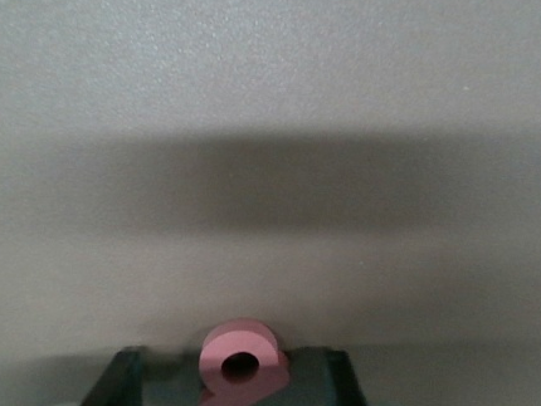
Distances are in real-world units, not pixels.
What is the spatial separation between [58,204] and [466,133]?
121 mm

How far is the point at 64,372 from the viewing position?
6.10 inches

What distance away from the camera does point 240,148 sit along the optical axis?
0.140 meters

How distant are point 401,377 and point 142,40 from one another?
129 millimetres

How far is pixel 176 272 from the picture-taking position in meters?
0.148

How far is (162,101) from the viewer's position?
0.448ft

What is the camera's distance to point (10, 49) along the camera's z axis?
0.434 ft

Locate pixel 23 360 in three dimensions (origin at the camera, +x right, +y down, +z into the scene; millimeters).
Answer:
(-79, 50, 154)

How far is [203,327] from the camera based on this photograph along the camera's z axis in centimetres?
15.2

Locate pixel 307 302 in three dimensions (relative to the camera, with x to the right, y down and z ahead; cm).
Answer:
(1.1, 3.0, 15.1)

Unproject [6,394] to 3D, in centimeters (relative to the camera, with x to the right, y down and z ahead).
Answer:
(-8.5, 6.2, 15.6)

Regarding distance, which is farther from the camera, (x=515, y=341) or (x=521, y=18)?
(x=515, y=341)

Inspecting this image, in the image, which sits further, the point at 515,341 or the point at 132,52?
the point at 515,341

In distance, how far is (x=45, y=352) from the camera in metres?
0.153

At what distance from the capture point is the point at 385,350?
0.155m

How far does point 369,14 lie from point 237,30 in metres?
0.036

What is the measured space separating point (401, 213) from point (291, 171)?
35 millimetres

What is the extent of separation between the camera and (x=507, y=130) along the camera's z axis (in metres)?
0.140

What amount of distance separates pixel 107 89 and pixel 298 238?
7.0 centimetres
